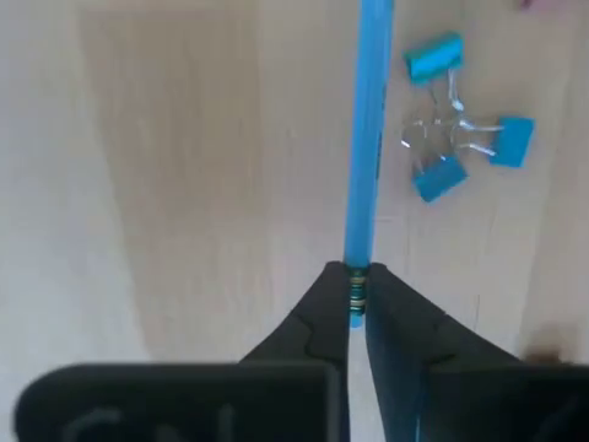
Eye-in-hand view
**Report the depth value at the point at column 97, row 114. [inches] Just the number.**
4.9

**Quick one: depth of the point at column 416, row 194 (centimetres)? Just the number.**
13.3

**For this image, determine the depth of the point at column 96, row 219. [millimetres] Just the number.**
136

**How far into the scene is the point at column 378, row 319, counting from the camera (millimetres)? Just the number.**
82

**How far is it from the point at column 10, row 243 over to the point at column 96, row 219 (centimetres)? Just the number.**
3.1

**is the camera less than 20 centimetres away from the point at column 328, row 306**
yep

